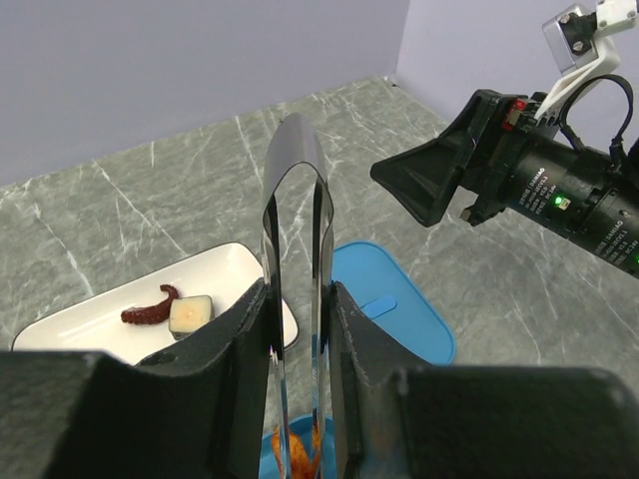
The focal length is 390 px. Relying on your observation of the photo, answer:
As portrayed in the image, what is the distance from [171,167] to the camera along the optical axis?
59.1 centimetres

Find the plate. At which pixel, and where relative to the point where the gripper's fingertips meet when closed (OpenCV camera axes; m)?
[85,323], offset (-0.234, 0.067, 0.250)

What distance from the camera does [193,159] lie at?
0.606m

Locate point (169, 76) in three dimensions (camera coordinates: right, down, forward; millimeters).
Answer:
(-224, -249, 583)

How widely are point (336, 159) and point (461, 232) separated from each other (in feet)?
0.737

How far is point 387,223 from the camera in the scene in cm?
54.5

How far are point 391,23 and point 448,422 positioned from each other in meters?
0.860

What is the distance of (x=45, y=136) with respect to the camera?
0.539 metres

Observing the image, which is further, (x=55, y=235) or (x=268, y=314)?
(x=55, y=235)

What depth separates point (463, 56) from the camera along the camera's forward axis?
2.281ft

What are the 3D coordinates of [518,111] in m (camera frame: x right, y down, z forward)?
(0.132, -0.086, 0.255)

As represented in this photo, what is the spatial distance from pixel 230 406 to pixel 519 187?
0.267 metres

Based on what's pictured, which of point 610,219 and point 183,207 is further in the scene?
point 183,207

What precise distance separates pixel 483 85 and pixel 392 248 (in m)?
0.384

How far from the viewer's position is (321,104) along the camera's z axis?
2.408 feet

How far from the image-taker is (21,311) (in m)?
0.423

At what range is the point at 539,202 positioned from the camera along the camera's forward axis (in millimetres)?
271

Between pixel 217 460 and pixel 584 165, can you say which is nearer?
pixel 217 460
